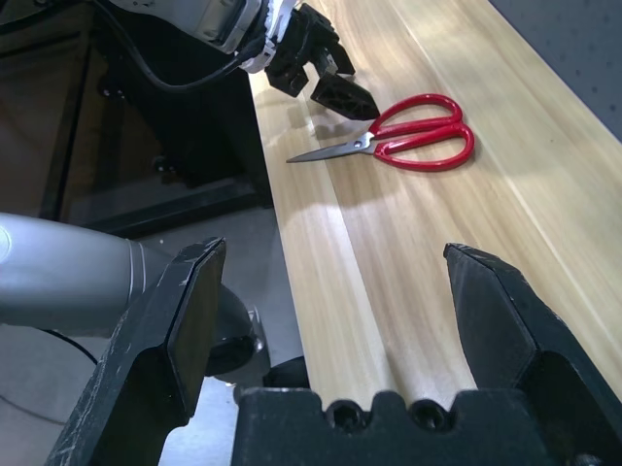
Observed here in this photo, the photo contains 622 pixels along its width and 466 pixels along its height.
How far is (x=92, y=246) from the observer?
355mm

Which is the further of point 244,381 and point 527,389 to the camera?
point 244,381

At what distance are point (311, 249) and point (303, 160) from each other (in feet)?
0.313

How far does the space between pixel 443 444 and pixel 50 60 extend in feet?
7.167

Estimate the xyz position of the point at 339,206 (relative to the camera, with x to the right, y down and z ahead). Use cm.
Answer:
(3.0, -2.4, 32.6)

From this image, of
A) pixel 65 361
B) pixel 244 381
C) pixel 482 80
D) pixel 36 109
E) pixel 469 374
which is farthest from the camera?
pixel 36 109

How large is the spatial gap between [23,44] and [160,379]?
2278 mm

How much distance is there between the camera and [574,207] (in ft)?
0.963

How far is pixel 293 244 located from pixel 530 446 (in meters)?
0.264

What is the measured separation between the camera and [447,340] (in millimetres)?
257

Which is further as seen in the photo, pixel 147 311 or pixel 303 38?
pixel 303 38

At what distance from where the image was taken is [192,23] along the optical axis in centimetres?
29.0

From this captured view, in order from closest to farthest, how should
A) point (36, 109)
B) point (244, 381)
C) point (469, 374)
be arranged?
point (469, 374)
point (244, 381)
point (36, 109)

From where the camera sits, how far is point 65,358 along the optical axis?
0.998 meters

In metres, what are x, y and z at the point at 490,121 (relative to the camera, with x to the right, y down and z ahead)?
(0.171, -0.104, 0.351)

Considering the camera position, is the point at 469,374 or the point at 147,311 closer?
the point at 147,311

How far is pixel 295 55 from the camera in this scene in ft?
1.006

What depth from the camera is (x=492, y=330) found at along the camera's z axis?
0.095 meters

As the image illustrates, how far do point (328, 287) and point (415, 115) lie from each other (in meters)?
0.195

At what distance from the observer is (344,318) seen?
0.903 ft

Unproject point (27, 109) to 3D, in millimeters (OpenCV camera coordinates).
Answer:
(-1113, -504, 1529)

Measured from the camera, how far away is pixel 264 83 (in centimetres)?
42.7

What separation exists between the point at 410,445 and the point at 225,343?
0.479 meters
